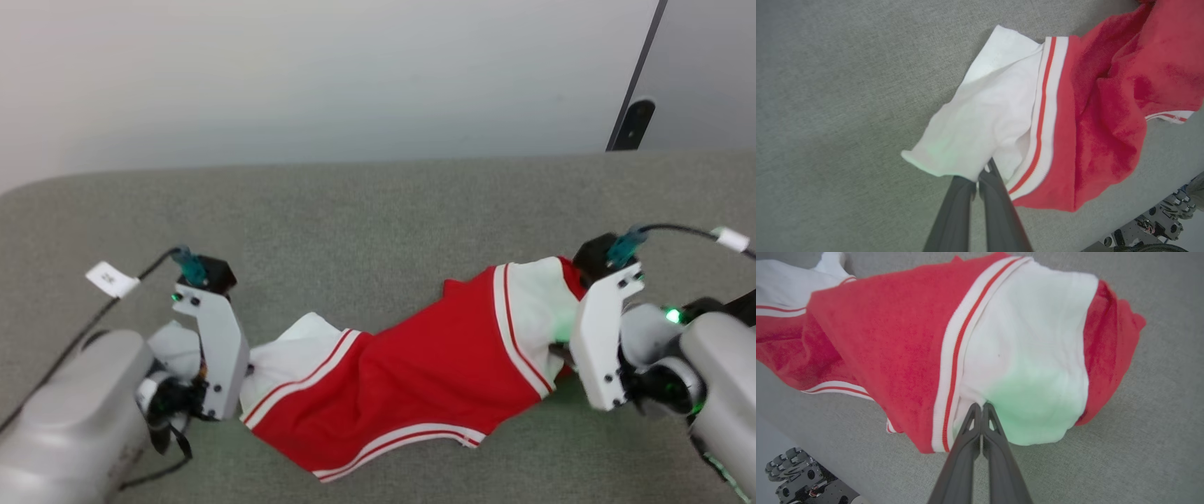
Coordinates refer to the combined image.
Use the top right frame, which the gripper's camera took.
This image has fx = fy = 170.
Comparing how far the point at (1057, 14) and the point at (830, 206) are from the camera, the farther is the point at (1057, 14).
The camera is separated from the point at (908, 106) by 139 mm.
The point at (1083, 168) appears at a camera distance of 146 mm.
